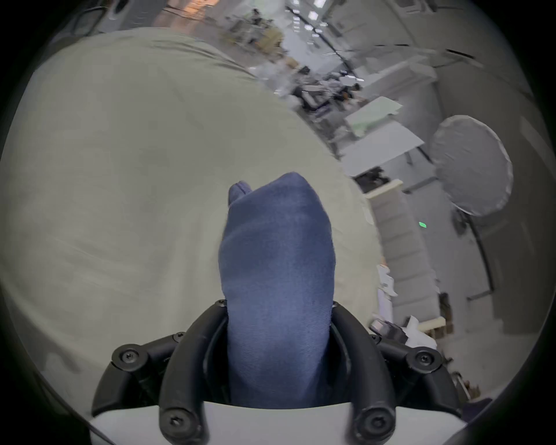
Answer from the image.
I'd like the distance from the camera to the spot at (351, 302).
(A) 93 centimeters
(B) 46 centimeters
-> B
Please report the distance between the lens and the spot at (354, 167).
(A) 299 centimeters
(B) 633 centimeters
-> A
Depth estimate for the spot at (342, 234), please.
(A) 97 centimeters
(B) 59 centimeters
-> B
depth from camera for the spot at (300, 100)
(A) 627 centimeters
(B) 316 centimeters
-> B
